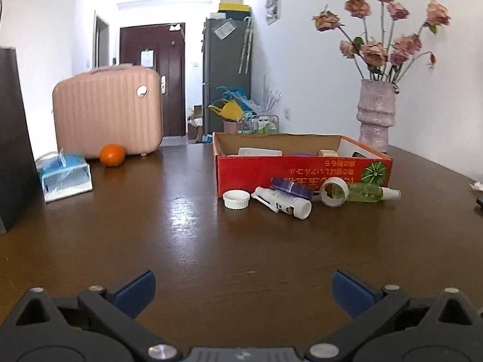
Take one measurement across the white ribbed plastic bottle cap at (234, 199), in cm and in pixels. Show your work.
Actual size ≈ 3.8 cm
Opposite edges: (224, 199), (249, 199)
Apparent size = 249 − 224 = 25 px
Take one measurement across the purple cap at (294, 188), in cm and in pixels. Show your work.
Actual size ≈ 6.4 cm
Opposite edges: (271, 181), (312, 194)
Apparent size = √((312 − 271)² + (194 − 181)²) = 43 px
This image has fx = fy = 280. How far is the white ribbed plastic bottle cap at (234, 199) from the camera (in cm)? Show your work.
Distance from the camera = focal length × actual size / apparent size = 280 × 3.8 / 25 = 42.6 cm
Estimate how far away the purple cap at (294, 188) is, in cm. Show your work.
Distance from the camera = focal length × actual size / apparent size = 280 × 6.4 / 43 = 41.7 cm
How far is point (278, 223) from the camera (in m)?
0.383
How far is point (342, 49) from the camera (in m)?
0.788
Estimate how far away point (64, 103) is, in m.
0.575
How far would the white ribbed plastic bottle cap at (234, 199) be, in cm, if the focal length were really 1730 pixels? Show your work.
Distance from the camera = focal length × actual size / apparent size = 1730 × 3.8 / 25 = 263.0 cm
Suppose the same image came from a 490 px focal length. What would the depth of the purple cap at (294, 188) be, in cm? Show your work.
Distance from the camera = focal length × actual size / apparent size = 490 × 6.4 / 43 = 72.9 cm
